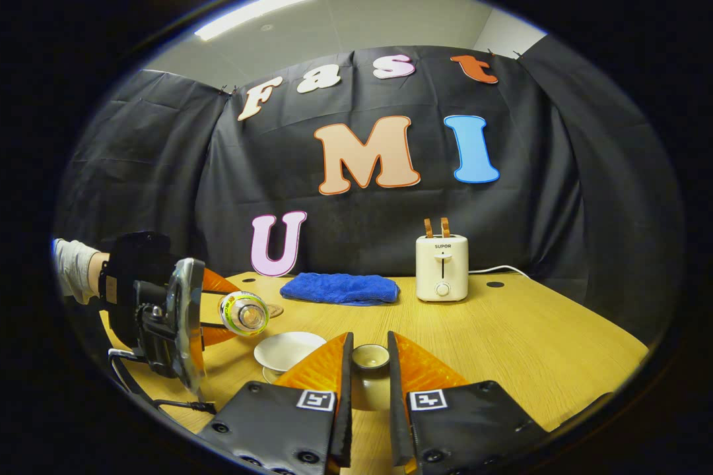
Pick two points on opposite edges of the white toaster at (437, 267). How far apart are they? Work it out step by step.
Physical span ≈ 12.7 cm
Edges: (415, 268), (468, 267)
Span in the image = √((468 − 415)² + (268 − 267)²) = 53 px
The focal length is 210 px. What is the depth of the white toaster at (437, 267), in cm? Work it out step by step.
Distance from the camera = focal length × physical span / span in the image = 210 × 12.7 / 53 = 50.3 cm
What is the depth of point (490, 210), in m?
0.637
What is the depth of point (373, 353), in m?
0.121
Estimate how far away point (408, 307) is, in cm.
47.4
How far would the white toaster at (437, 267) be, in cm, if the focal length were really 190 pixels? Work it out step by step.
Distance from the camera = focal length × physical span / span in the image = 190 × 12.7 / 53 = 45.5 cm
